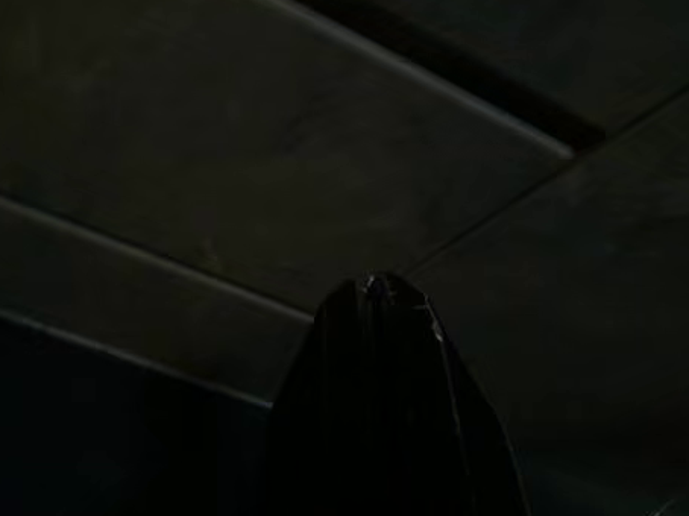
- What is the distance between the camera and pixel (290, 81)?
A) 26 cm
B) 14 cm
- A
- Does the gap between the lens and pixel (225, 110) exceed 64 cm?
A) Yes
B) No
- B
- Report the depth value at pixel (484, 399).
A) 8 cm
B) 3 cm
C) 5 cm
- A
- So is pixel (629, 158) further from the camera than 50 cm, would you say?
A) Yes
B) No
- B
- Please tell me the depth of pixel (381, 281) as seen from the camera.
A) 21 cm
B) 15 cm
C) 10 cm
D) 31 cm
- C
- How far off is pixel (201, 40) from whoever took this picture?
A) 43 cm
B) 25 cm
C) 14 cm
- B
